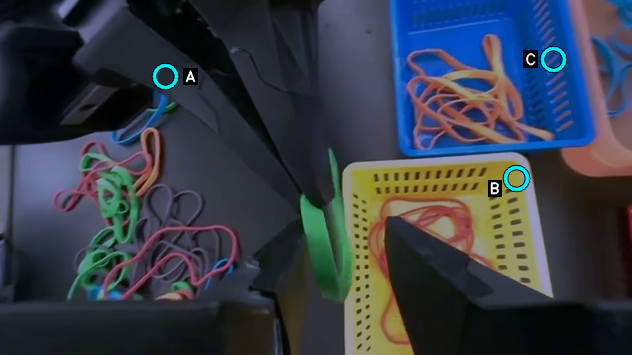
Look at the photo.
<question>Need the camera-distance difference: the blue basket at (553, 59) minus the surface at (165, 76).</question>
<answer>12.4cm</answer>
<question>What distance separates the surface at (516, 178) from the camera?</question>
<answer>19.7cm</answer>
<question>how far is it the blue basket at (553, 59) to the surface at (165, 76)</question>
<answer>24.9cm</answer>
